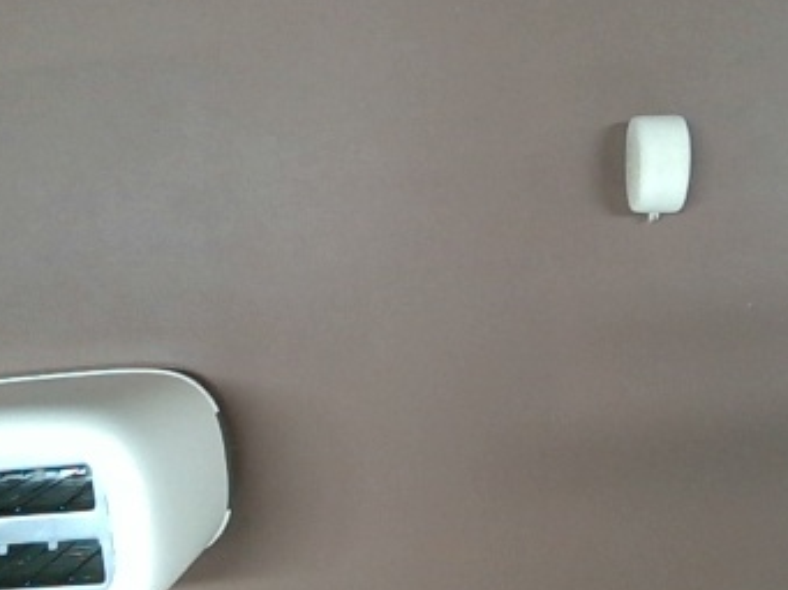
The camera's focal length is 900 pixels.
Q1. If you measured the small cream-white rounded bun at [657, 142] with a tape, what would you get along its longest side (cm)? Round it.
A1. Around 6 cm

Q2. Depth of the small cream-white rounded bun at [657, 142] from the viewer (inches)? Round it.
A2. Around 22 in

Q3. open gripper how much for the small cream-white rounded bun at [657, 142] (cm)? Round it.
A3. Around 4 cm

